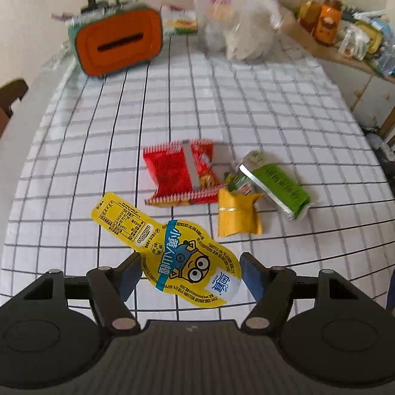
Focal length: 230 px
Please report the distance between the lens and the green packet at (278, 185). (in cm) About 28.9 centimeters
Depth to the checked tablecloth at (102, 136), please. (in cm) About 34.1 centimeters
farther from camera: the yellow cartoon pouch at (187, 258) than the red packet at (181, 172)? No
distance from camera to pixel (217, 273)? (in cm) About 14.4 centimeters
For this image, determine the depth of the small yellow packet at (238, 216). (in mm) About 263 millimeters
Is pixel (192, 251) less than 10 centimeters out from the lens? No
